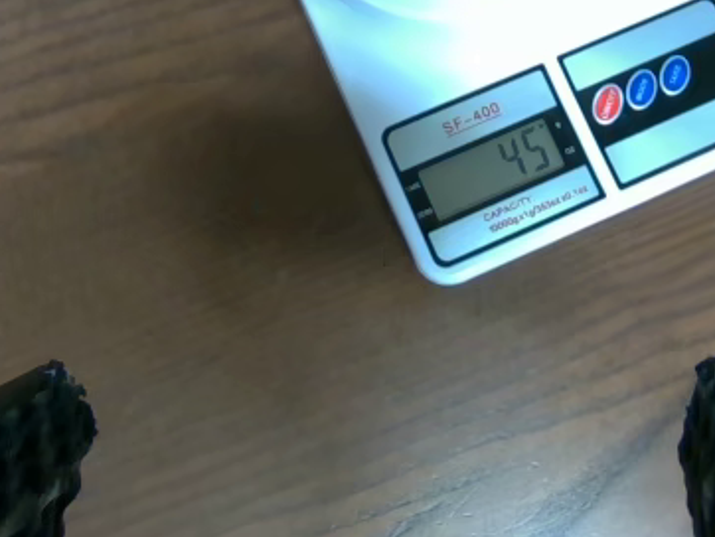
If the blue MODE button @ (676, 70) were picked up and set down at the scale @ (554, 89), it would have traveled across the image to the left.
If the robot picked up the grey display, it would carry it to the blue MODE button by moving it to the right in the frame.
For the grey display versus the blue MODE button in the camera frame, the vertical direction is down.
